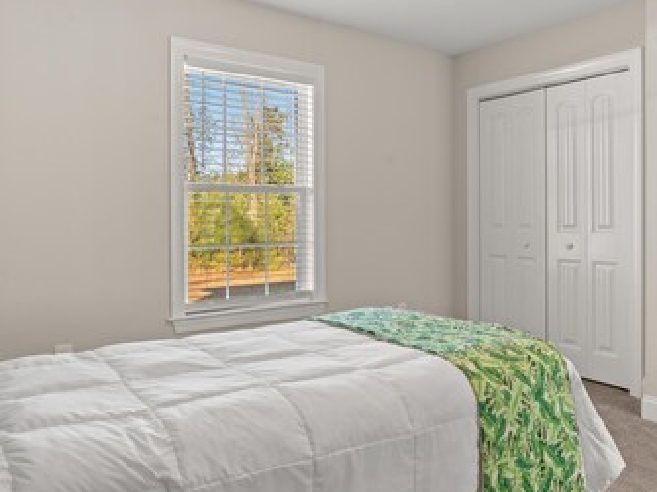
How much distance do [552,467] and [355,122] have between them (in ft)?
9.88

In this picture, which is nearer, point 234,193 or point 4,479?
point 4,479

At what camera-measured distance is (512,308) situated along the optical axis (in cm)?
459

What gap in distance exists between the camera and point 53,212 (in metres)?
3.17

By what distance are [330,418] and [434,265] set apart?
3516mm

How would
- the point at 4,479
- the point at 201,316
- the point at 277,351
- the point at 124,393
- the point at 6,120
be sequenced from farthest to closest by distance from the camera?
the point at 201,316 > the point at 6,120 > the point at 277,351 > the point at 124,393 > the point at 4,479

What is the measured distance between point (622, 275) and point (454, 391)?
2.61 m

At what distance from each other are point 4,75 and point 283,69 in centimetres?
165

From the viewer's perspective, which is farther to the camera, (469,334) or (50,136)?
(50,136)

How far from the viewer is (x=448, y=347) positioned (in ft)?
6.27

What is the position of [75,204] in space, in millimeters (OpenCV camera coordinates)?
(-1360, -231, 3231)

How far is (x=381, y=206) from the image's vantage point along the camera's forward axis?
4485 millimetres

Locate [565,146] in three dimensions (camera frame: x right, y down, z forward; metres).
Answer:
(1.72, -0.73, 4.07)

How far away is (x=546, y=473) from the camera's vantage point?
183 cm

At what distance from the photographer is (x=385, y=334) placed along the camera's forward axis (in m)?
2.14

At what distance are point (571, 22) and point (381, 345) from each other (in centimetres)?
316

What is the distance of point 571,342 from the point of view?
13.7ft

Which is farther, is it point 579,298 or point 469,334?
point 579,298

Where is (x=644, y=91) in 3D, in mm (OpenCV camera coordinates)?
(1972, -968, 3477)

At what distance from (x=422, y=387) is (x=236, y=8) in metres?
2.93

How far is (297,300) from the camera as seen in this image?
408 centimetres

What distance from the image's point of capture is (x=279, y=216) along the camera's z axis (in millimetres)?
4063

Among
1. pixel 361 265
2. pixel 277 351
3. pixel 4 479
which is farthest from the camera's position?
pixel 361 265
